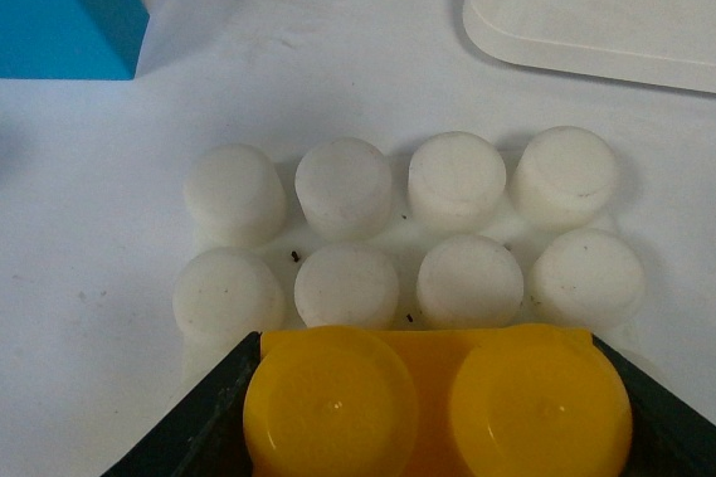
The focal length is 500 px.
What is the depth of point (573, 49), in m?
0.166
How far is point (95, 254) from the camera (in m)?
0.153
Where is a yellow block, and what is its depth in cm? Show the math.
Pixel: (507, 418)
Edges: (244, 417), (629, 417)
Apparent size = 629 - 244 = 385 px
True size ≈ 5.6 cm
Depth = focal length * true size / apparent size = 500 * 5.6 / 385 = 7.3 cm
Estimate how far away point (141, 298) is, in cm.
14.8
